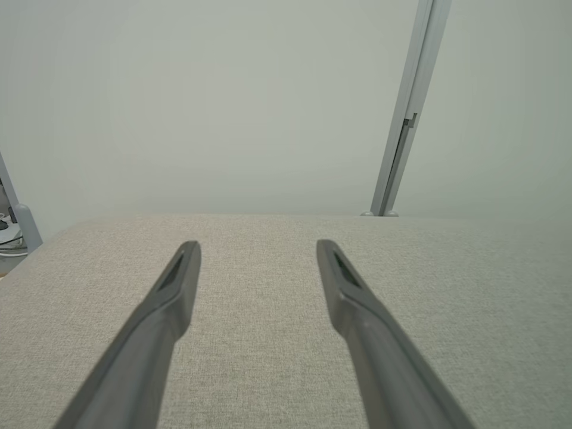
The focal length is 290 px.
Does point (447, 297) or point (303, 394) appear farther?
point (447, 297)

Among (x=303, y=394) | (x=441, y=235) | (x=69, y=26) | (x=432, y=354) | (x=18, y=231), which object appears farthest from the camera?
(x=18, y=231)

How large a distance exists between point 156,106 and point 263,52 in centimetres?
26.9

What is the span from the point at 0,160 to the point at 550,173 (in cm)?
144.1

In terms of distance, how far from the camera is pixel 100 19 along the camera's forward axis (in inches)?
22.36

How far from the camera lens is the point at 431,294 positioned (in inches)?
12.97

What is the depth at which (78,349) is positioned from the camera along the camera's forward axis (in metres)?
0.238

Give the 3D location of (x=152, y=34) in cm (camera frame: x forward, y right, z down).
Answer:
(59.6, -27.7, -37.5)

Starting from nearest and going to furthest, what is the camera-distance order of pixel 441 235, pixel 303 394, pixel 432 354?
1. pixel 303 394
2. pixel 432 354
3. pixel 441 235

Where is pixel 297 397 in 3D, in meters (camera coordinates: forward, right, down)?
(0.218, 0.009, 0.141)

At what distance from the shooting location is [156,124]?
677 mm

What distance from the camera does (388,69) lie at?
68.4cm

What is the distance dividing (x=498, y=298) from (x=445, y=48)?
0.595 m

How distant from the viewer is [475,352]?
265mm

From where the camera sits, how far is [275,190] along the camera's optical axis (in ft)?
2.567

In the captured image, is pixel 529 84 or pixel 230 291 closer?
pixel 230 291

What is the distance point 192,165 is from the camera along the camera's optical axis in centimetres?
73.1

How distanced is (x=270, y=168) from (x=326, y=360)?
0.568m

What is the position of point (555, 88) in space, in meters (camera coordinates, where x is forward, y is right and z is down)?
(0.727, 0.649, -0.304)

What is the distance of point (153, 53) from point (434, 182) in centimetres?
76.1

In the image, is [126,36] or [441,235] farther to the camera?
[126,36]

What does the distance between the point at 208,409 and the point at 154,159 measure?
2.108ft

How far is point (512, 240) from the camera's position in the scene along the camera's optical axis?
1.539 ft
